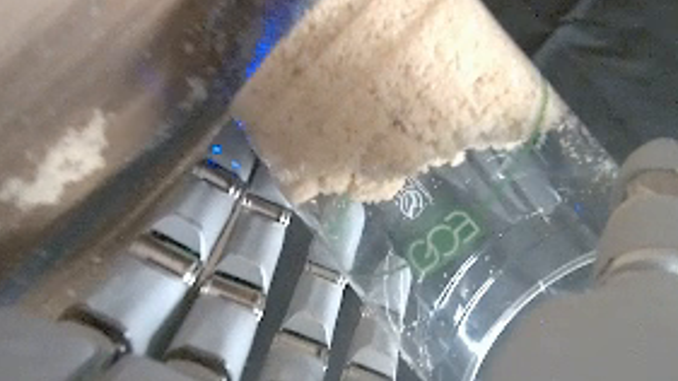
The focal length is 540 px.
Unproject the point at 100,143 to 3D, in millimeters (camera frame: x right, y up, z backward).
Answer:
(-58, 10, -135)

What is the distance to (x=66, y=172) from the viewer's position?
0.13m

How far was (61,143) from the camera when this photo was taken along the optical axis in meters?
0.12

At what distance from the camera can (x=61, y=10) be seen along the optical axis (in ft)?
0.31

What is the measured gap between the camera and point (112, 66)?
0.382 feet

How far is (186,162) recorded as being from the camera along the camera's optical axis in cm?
19.7

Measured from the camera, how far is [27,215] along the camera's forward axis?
130mm

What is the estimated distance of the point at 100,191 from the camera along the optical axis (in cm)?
15.4

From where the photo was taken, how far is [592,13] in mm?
521

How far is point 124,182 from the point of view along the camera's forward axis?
6.46 inches
